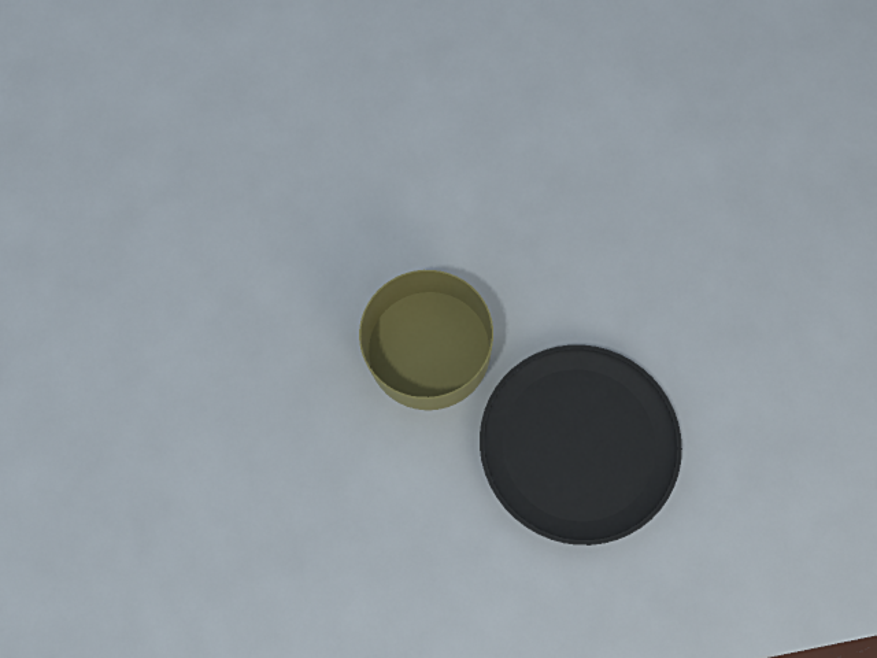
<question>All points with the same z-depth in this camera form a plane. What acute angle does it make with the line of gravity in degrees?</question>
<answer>around 73 degrees</answer>
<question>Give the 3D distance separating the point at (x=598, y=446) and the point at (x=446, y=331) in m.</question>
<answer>around 0.15 m</answer>
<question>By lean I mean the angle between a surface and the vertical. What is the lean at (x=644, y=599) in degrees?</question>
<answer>around 90 degrees</answer>
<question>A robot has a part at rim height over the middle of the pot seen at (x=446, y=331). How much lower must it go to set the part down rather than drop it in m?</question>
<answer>around 0.05 m</answer>
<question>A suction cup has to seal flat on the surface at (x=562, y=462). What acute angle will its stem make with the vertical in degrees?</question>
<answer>around 0 degrees</answer>
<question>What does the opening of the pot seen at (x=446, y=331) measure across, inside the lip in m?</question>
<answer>around 0.10 m</answer>
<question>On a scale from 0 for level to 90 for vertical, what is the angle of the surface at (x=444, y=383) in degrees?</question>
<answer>around 0 degrees</answer>
